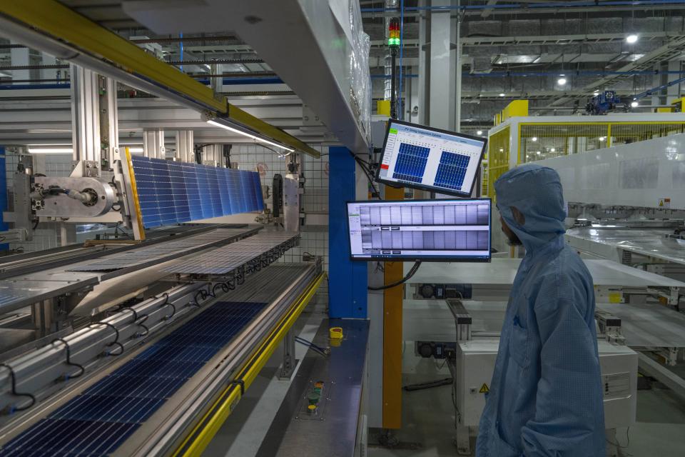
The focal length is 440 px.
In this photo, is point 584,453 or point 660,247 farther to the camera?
point 660,247

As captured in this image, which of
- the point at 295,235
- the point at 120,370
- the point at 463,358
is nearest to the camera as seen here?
the point at 120,370

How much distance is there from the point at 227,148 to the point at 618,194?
496cm

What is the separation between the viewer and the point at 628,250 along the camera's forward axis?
195 inches

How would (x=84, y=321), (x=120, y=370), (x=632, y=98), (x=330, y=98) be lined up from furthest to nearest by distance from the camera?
1. (x=632, y=98)
2. (x=84, y=321)
3. (x=120, y=370)
4. (x=330, y=98)

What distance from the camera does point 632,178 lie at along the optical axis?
172 inches

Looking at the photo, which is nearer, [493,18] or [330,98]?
[330,98]

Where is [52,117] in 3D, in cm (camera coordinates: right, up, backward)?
(-252, 96, -381)

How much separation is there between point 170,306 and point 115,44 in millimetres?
1295

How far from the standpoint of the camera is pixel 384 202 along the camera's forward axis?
9.19ft

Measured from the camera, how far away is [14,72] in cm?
939

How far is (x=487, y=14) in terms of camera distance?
708 centimetres

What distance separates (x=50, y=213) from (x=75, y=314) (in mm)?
632

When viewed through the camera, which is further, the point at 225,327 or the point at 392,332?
the point at 392,332

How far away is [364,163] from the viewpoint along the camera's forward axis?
333 cm

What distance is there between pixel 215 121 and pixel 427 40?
11.7 feet

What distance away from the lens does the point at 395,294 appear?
137 inches

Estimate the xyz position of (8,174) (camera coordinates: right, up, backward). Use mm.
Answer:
(-6183, 996, -8125)

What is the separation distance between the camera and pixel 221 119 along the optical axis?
8.70 feet

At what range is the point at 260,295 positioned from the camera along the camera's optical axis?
3.30m

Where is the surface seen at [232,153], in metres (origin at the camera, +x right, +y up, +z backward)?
(-1.83, 1.26, -7.32)

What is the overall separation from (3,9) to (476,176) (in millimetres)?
2553

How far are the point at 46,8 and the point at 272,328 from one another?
1.91 m
